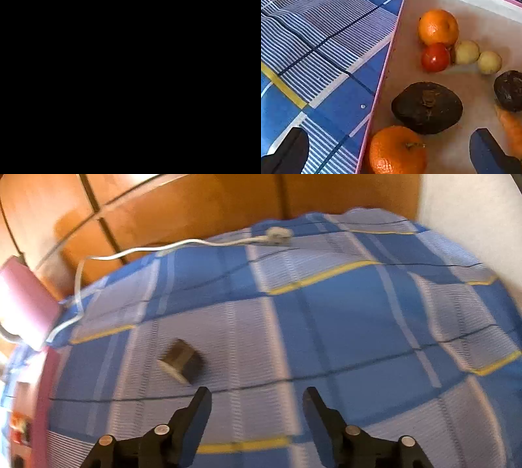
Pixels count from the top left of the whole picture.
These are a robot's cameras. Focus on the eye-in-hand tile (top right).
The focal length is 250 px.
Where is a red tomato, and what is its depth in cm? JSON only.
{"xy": [435, 57], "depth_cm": 21.6}
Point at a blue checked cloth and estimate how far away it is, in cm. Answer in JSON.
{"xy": [261, 7], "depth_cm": 24.7}
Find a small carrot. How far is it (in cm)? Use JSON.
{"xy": [516, 137], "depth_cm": 18.0}
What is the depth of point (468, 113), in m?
0.204
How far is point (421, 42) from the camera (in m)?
0.251
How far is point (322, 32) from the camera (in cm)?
23.7
